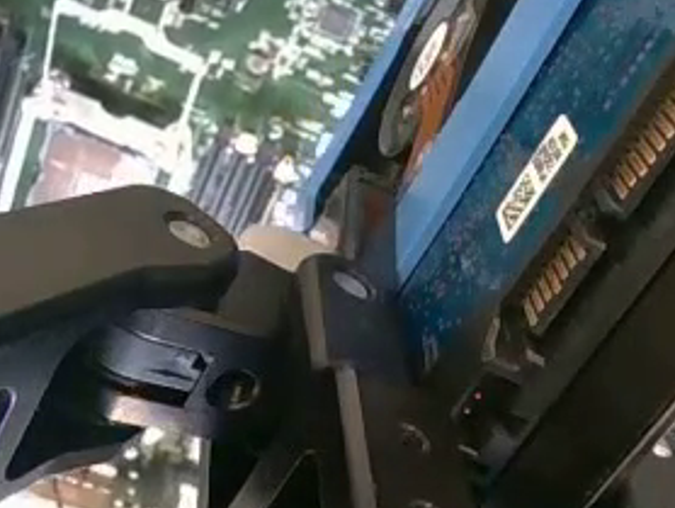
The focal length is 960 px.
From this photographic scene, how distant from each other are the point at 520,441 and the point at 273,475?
2.7 centimetres

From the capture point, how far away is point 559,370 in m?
0.099

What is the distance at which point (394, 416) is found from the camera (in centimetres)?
9.1

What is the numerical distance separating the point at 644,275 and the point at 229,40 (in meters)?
0.358

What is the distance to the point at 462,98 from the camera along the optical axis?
0.137 metres

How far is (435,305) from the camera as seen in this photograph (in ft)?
0.381

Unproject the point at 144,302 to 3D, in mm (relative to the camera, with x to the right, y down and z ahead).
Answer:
(-19, 5, 98)

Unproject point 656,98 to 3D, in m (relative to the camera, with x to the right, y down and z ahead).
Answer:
(0.032, -0.015, 0.093)

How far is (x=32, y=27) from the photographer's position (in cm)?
43.3

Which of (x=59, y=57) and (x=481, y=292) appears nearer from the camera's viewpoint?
(x=481, y=292)

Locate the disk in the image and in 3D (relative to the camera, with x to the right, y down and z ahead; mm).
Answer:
[617, 142], at (28, -11, 95)

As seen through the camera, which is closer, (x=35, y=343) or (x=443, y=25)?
(x=35, y=343)

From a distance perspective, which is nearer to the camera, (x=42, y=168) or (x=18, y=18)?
(x=18, y=18)

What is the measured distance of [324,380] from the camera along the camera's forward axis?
0.097 metres

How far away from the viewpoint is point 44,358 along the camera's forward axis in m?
0.093

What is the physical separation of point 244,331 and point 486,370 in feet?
0.093

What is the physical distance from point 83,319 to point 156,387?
1.7 centimetres

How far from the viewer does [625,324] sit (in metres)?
0.095
